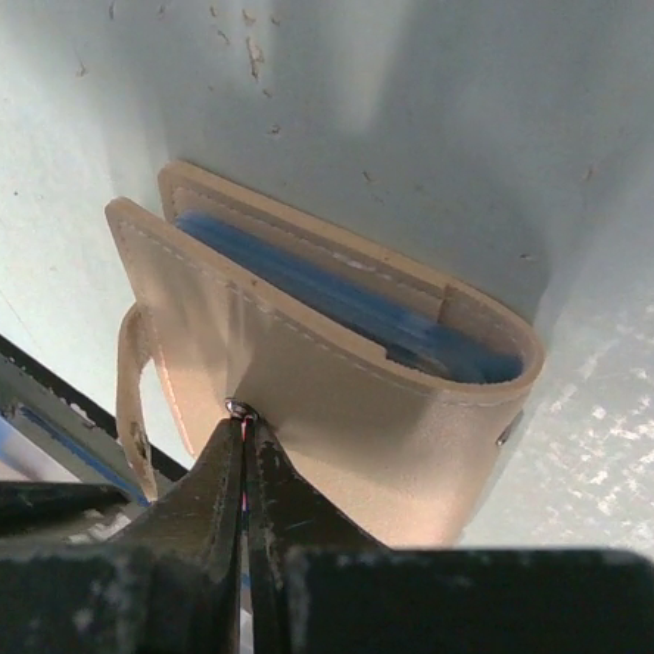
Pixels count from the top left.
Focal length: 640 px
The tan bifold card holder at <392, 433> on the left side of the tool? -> nope
